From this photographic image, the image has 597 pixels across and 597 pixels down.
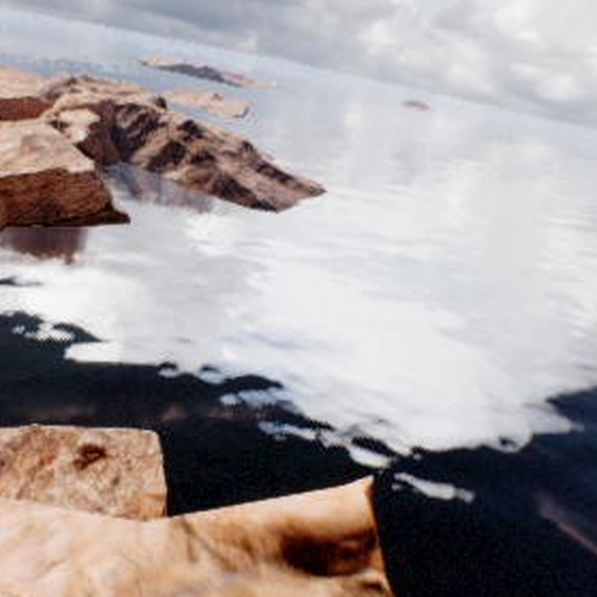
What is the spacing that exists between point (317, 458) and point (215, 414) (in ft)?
26.9

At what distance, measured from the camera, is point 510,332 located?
279 ft

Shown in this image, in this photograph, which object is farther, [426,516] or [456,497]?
[456,497]

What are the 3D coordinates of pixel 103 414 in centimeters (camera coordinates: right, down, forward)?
(-1413, 836, 4765)

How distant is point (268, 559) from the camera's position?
12366 millimetres

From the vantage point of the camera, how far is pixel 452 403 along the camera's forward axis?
64302 millimetres

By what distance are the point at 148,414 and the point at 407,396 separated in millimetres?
24408

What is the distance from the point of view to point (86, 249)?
75.0 meters

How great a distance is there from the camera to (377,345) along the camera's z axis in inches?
2820

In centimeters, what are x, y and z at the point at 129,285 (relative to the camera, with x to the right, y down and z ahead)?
(-1776, -126, 6901)

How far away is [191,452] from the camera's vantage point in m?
46.7

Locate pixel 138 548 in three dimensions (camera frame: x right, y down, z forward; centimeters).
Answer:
(-272, 419, 1122)

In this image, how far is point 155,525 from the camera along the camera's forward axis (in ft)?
38.5

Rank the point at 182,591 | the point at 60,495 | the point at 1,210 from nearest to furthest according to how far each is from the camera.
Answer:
the point at 182,591
the point at 60,495
the point at 1,210

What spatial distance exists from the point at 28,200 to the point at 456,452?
52253mm

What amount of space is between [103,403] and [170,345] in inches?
462

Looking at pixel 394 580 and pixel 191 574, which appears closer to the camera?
pixel 191 574

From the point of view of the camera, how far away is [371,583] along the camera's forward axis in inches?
513

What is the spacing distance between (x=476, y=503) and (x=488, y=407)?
1577 centimetres

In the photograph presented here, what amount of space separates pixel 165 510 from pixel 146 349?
20452 mm

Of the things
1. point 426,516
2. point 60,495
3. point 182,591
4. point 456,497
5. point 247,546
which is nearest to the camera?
point 182,591

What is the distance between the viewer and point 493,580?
4418 centimetres
